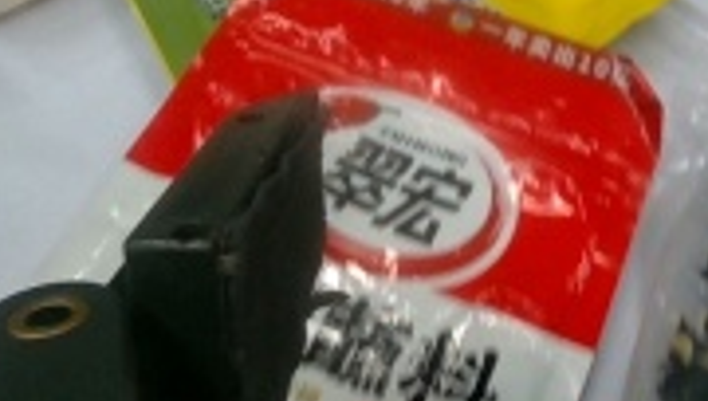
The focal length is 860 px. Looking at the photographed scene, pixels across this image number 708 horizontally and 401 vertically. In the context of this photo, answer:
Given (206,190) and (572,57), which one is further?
(572,57)

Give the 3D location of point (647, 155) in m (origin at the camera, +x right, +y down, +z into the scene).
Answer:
(0.096, -0.015, 0.270)

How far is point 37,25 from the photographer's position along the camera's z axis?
1.100 ft

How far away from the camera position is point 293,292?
0.295 ft

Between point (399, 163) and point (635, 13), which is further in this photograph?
point (635, 13)

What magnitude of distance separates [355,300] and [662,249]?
10.1cm

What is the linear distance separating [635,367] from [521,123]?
0.089 meters

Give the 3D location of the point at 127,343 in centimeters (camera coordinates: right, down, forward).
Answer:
(-1.7, 1.1, 7.0)

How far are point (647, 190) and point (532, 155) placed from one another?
0.159 ft

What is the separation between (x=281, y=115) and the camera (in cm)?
9.6

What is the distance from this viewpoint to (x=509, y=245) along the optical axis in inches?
10.25

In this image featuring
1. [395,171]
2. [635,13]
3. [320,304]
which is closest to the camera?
[320,304]

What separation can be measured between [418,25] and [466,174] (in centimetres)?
6.0

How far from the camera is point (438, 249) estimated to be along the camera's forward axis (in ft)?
0.859

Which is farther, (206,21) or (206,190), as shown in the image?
(206,21)

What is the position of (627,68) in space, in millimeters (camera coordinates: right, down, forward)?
(93, -45, 279)

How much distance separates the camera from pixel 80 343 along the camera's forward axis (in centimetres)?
6.9

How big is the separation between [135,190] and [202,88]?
4.0 cm

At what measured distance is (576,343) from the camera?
24.6cm

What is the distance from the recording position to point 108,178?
287 mm

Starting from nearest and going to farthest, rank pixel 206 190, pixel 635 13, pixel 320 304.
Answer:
pixel 206 190 < pixel 320 304 < pixel 635 13

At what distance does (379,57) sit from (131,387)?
9.31 inches

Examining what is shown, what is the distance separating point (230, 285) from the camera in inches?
2.90
